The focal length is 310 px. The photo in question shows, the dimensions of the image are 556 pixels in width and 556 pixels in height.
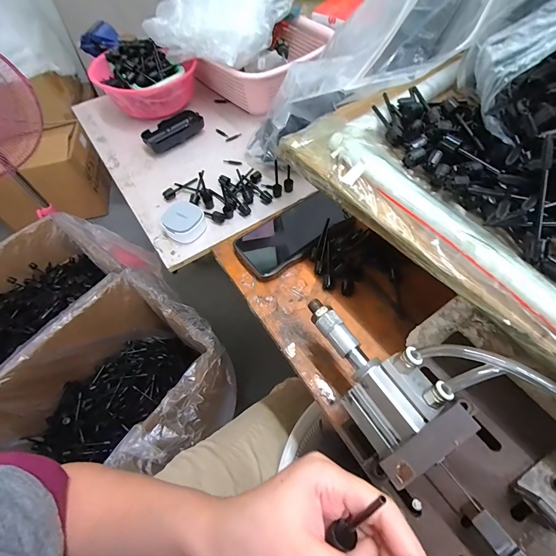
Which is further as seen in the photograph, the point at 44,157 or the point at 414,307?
the point at 44,157

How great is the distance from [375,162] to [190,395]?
20.16 inches

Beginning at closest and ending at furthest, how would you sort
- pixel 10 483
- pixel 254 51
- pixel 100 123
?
pixel 10 483
pixel 254 51
pixel 100 123

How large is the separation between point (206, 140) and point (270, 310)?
367 mm

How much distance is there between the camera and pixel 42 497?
22.5cm

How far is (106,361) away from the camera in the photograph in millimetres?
824

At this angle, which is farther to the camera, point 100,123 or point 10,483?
point 100,123

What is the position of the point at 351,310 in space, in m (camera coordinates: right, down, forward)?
(0.089, 0.039, 0.379)

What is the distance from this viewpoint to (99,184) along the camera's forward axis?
139.9 centimetres

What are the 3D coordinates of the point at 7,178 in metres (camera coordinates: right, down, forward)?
(-0.720, -0.265, 0.833)

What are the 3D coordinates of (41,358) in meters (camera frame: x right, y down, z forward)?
(-0.507, 0.173, 0.670)

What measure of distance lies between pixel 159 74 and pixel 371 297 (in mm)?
529

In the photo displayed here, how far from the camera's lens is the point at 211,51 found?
19.48 inches

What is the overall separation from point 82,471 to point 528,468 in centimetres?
36.3

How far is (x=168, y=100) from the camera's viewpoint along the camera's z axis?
1.860ft

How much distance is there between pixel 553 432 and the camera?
0.802 ft

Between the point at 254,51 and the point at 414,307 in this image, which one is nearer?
the point at 414,307

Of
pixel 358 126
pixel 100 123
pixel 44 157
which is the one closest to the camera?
pixel 358 126

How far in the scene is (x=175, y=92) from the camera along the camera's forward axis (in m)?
0.566

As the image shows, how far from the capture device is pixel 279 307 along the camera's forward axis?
0.386 metres

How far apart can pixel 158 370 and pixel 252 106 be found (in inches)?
27.68

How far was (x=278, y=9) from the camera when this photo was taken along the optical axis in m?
0.555

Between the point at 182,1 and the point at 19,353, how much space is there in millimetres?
707
